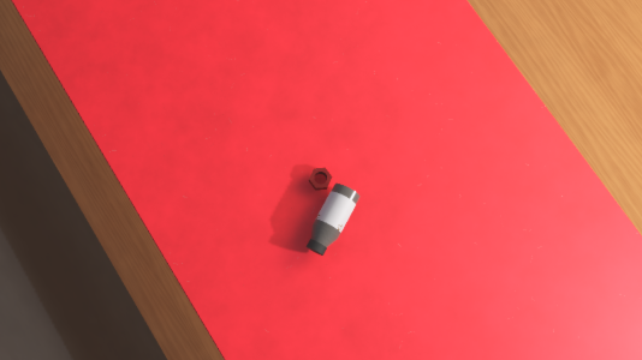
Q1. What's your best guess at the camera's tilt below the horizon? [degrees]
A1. About 76°.

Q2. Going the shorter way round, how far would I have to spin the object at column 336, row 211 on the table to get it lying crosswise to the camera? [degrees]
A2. About 62°.

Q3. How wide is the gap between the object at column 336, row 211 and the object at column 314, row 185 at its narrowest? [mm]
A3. About 8 mm.

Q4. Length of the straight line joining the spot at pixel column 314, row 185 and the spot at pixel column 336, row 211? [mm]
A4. About 62 mm.

